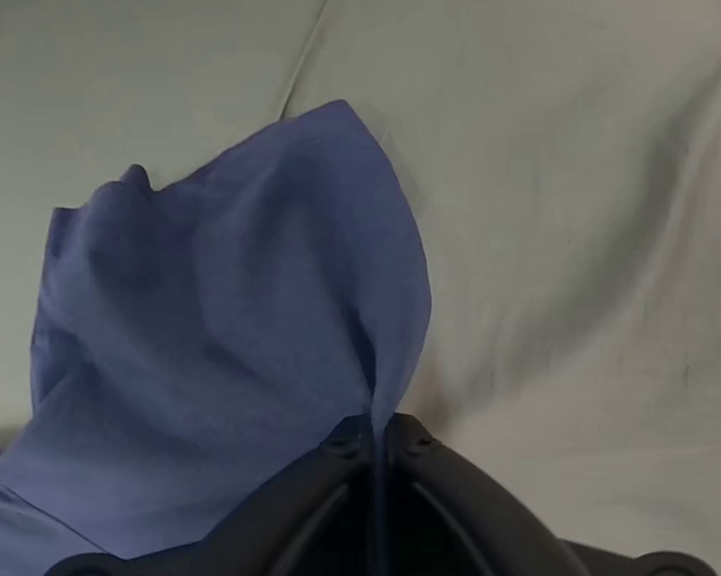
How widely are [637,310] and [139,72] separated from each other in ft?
0.878

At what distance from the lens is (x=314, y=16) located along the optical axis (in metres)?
0.191

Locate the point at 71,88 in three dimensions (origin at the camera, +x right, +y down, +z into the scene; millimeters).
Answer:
(-183, -120, 195)

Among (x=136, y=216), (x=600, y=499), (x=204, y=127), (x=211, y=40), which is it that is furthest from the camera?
(x=211, y=40)

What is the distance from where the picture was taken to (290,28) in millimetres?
189

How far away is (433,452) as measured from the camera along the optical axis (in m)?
0.087

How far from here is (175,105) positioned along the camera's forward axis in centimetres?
17.5

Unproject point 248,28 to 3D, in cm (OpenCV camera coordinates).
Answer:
(-6.4, -14.3, 19.3)

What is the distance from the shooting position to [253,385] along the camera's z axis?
125 mm

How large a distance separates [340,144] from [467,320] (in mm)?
81

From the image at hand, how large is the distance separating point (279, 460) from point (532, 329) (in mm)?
89

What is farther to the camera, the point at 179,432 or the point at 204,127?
the point at 204,127

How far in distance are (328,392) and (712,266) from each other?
15.7 cm

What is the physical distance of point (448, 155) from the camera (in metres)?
0.151

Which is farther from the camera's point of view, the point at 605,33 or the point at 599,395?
the point at 605,33

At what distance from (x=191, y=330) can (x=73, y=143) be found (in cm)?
13.9

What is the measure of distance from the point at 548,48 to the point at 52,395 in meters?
0.273

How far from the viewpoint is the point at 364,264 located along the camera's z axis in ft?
0.447

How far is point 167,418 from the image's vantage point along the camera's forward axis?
0.121 m

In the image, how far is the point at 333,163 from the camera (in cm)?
14.9

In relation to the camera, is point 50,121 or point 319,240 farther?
point 50,121

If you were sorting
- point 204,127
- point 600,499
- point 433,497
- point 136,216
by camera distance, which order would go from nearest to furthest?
point 433,497 → point 600,499 → point 136,216 → point 204,127

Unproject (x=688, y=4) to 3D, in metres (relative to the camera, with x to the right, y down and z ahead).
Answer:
(0.249, -0.209, 0.191)
